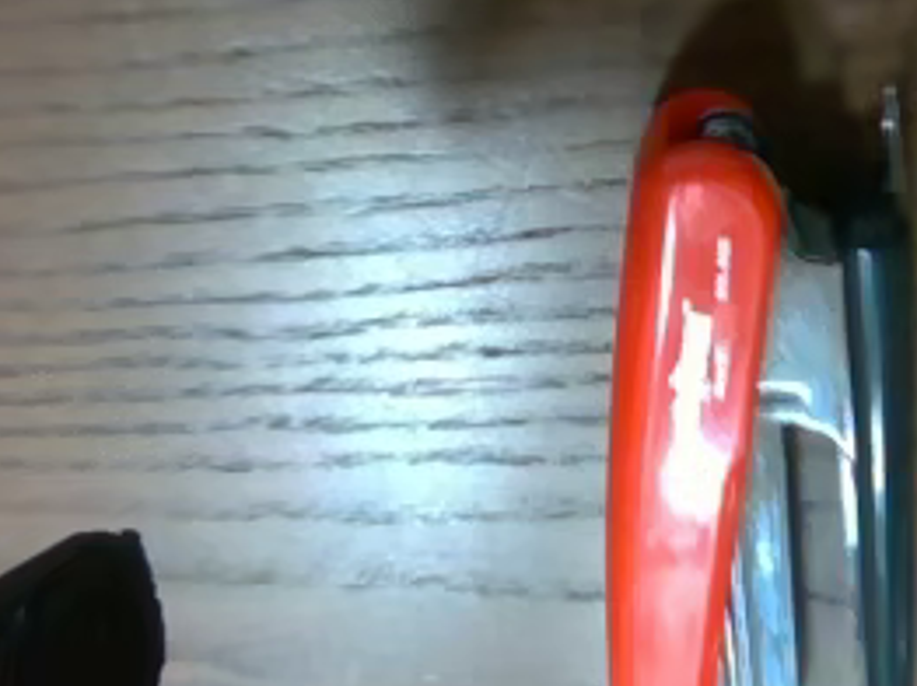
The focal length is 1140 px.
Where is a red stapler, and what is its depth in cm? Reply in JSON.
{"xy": [768, 278], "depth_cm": 11.8}
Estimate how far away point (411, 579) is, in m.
0.164
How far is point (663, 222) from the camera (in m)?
0.117
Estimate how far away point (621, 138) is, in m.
0.136
